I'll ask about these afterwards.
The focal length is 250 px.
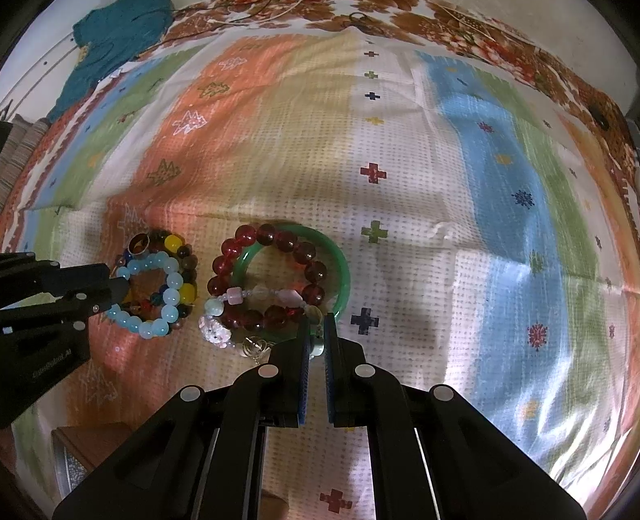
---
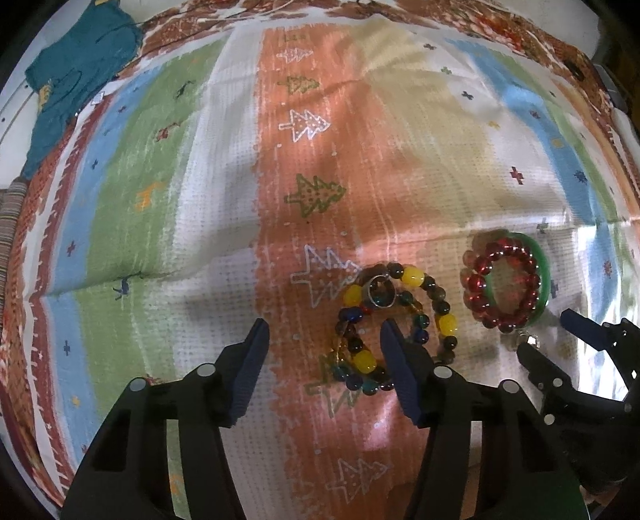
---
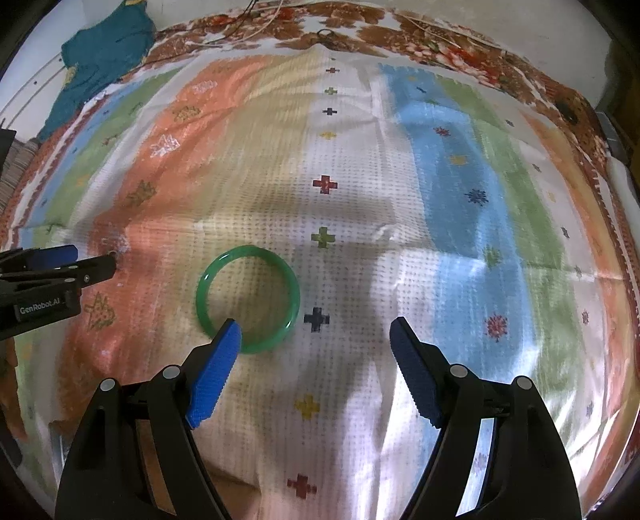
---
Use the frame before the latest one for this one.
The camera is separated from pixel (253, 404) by 12.3 centimetres.
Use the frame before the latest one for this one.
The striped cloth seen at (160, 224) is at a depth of 15.6 centimetres.
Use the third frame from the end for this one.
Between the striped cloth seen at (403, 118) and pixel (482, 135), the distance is 9.6 centimetres.
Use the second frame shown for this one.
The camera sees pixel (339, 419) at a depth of 12.4 centimetres.
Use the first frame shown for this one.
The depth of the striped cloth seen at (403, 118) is 20.3 centimetres.
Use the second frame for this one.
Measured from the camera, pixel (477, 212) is 15.0 centimetres away.
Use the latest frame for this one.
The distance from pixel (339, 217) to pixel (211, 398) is 14.2 centimetres.
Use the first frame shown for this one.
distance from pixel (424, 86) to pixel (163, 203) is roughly 31.0 centimetres
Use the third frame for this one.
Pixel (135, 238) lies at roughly 16.7 centimetres from the camera.
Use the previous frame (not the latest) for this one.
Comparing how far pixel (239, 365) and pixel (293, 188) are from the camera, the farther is pixel (293, 188).
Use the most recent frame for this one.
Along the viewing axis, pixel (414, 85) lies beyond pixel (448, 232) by 11.3 centimetres.
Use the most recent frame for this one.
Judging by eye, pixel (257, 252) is 16.5 centimetres from the camera.
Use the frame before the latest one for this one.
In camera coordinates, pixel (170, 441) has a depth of 11.2 centimetres.
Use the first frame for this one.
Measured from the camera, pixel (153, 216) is 15.9 centimetres away.
